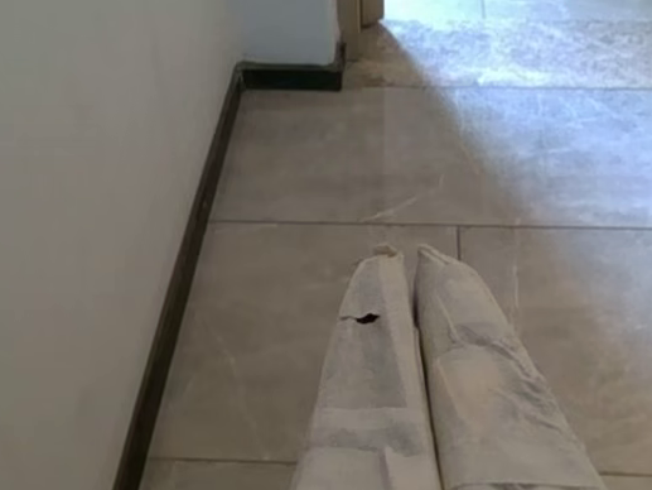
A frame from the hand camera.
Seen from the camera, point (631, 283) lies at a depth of 106.0cm.
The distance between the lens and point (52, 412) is 67.7cm.
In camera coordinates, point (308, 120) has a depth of 138.0cm.
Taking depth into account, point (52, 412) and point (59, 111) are 25.0cm apart.
